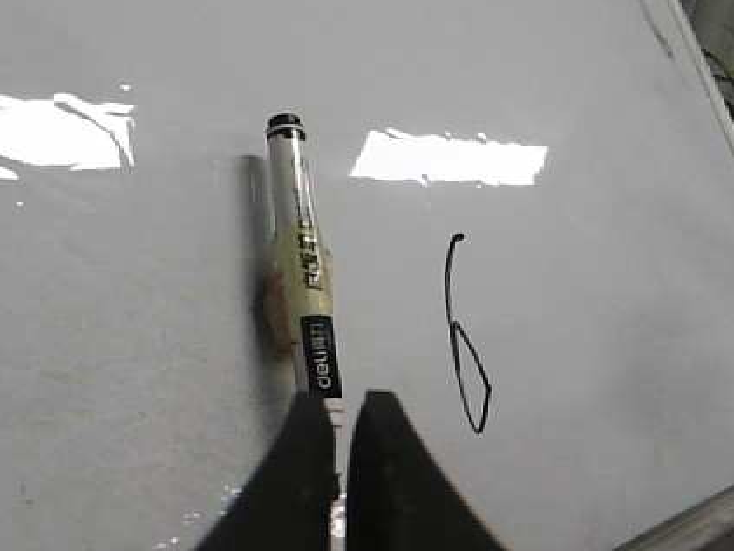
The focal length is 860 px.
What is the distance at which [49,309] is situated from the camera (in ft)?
0.811

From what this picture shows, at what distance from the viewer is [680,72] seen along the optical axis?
0.654m

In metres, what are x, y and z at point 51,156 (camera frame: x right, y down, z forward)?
(-0.098, -0.037, 0.265)

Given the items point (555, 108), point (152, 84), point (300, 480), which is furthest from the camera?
point (555, 108)

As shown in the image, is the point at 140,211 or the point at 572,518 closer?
the point at 140,211

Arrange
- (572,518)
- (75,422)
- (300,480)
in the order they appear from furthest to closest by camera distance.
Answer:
(572,518) → (75,422) → (300,480)

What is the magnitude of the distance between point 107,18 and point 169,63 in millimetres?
27

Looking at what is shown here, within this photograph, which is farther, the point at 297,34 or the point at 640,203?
the point at 640,203

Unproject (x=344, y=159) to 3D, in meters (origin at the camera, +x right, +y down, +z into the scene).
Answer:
(-0.010, -0.049, 0.357)

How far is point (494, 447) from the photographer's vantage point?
360mm

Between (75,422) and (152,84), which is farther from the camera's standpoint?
(152,84)

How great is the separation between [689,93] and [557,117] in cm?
20.8

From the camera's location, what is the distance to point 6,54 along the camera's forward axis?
0.264m

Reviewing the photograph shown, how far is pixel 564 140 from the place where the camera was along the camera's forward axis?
0.494 m

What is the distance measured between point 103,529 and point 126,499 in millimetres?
10

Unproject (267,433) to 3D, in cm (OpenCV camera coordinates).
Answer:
(-3.3, 5.2, 29.0)

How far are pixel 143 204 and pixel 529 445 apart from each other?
0.196 m

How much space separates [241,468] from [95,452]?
52mm

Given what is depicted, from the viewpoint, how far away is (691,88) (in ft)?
2.157

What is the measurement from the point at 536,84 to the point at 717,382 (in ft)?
0.673

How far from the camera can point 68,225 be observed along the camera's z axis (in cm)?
26.2

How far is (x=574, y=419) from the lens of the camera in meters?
0.406

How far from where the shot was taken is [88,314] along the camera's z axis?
0.256 m
